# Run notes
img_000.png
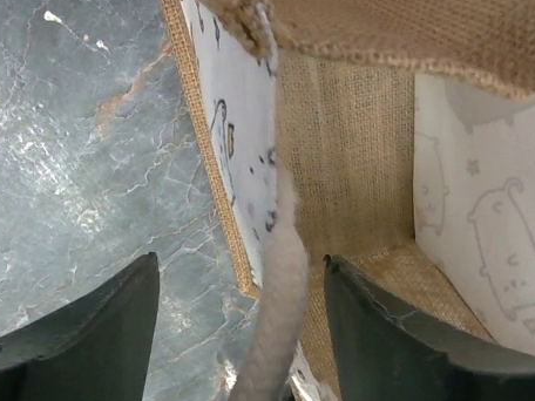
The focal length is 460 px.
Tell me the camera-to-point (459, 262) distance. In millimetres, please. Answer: Roughly 265 millimeters.
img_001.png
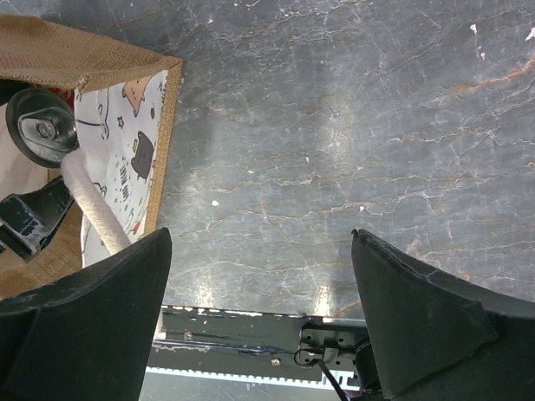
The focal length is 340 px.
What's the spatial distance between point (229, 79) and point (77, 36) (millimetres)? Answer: Roughly 127 millimeters.
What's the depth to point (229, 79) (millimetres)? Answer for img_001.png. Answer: Roughly 318 millimeters.
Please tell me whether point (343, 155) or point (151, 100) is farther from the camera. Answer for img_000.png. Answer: Point (343, 155).
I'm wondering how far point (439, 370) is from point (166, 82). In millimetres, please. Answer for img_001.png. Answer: Roughly 307 millimeters.
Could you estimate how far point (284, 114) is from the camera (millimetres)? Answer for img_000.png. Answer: Roughly 262 millimeters.
